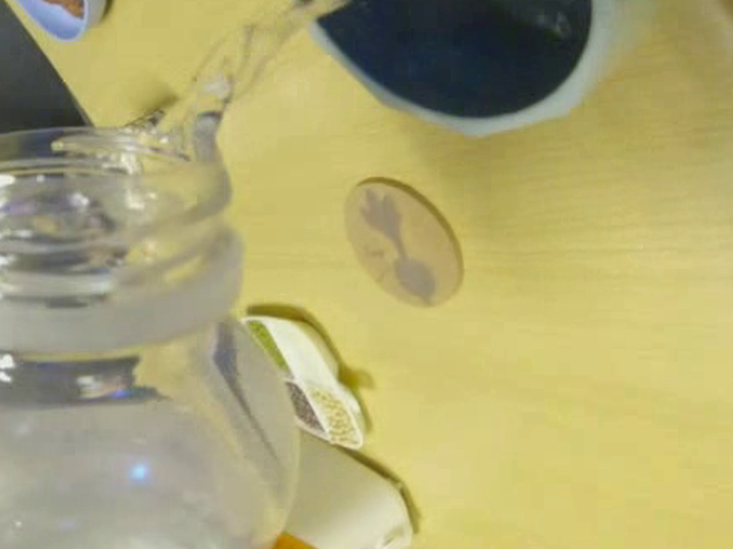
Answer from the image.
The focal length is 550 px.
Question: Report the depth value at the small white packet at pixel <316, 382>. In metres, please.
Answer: roughly 0.454 m

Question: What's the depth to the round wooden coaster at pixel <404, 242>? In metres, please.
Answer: roughly 0.312 m

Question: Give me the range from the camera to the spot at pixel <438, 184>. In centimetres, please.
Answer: roughly 27.3 cm

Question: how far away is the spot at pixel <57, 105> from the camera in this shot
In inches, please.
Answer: roughly 24.6 in

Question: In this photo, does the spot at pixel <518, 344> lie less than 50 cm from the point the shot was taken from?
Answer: yes

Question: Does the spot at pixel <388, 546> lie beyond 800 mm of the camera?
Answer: no

